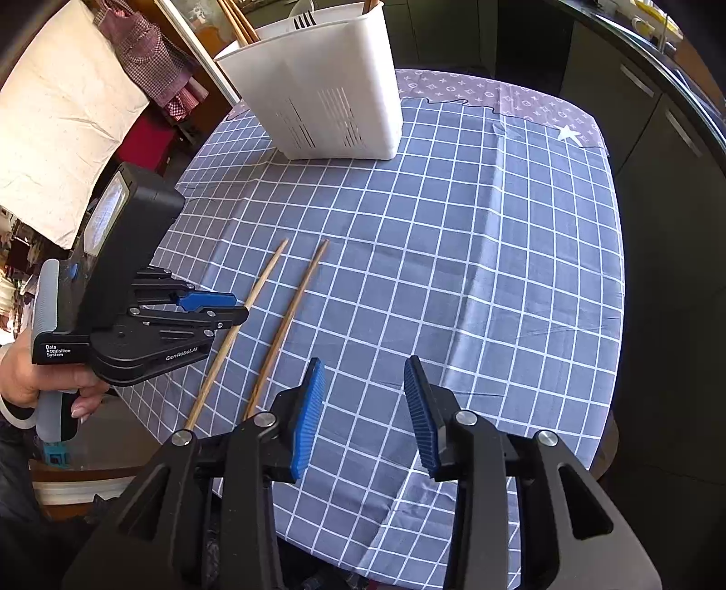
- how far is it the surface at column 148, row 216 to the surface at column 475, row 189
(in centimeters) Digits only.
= 24.5
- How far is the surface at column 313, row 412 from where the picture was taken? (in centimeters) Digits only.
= 9.0
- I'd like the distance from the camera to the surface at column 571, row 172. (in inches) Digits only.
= 8.1
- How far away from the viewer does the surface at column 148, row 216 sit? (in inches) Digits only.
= 3.7
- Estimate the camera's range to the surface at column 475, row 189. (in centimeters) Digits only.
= 22.5
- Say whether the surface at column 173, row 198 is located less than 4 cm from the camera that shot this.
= no
